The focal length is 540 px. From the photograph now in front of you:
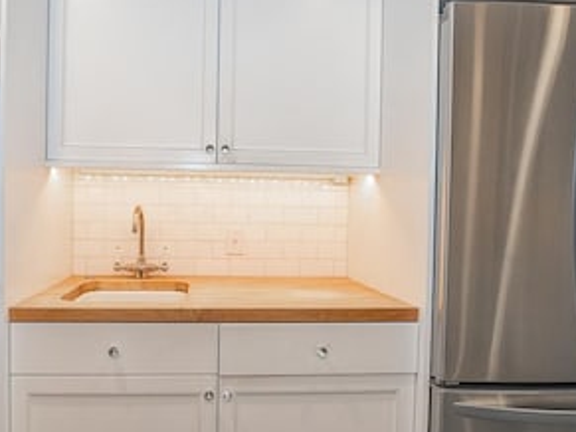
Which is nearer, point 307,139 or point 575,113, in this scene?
point 575,113

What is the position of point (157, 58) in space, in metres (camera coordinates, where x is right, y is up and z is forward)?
(-0.48, 0.57, 1.92)

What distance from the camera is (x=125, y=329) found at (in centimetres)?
159

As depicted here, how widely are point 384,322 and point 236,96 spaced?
37.4 inches

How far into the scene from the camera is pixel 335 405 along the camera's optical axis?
1732 millimetres

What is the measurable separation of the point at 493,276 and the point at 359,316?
1.35 feet

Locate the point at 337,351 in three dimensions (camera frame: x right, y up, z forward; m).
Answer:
(0.14, -0.43, 1.72)

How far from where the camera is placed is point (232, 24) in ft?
6.44

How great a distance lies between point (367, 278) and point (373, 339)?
0.50 m

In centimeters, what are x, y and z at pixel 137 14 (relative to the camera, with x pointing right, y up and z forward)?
(-55, 73, 190)

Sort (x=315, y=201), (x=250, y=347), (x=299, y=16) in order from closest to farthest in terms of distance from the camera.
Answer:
1. (x=250, y=347)
2. (x=299, y=16)
3. (x=315, y=201)

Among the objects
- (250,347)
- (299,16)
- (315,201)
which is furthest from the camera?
(315,201)

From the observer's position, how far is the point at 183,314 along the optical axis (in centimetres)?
162

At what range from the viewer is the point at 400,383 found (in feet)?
5.78

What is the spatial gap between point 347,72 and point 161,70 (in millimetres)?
691

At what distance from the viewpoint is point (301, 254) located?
2434 millimetres

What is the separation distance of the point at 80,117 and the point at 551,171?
155 cm

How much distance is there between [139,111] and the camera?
1.91m

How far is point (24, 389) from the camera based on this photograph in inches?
60.0

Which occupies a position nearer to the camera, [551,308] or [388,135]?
[551,308]

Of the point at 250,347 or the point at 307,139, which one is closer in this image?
the point at 250,347

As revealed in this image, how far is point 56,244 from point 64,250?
0.12 metres

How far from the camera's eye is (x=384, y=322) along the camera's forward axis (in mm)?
1744
